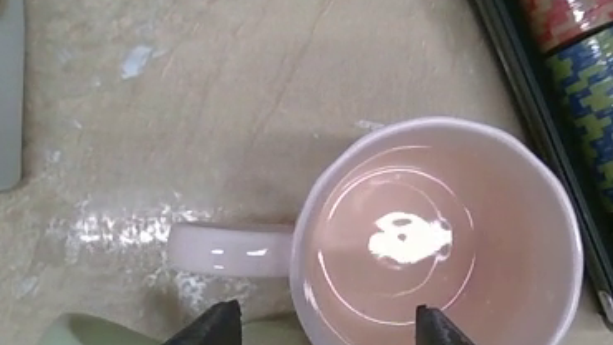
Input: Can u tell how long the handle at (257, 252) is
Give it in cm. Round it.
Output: 4 cm
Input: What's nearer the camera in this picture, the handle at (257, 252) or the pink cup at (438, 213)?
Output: the handle
